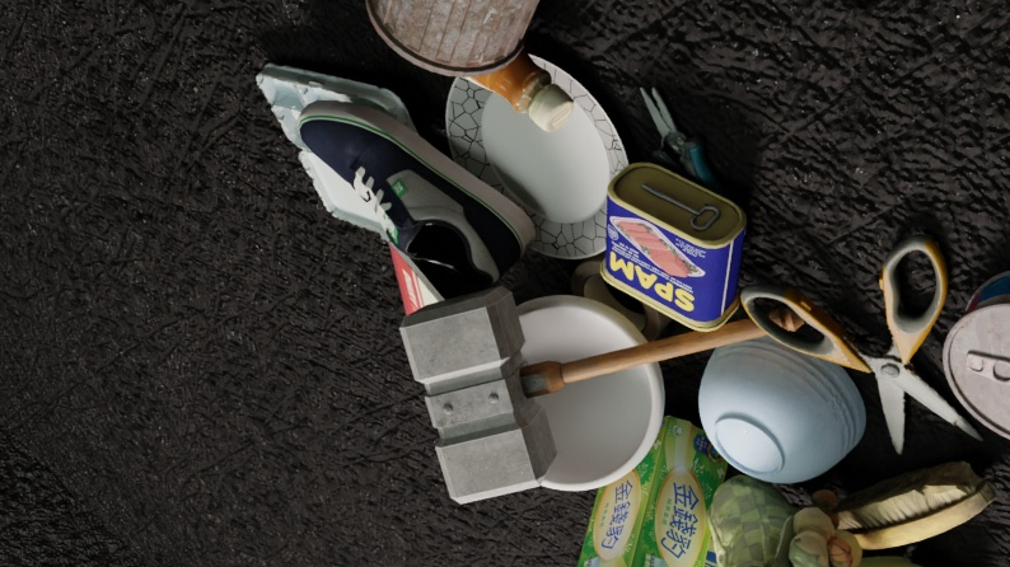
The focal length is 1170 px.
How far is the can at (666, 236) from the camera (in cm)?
90.8
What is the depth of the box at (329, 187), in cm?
111.8
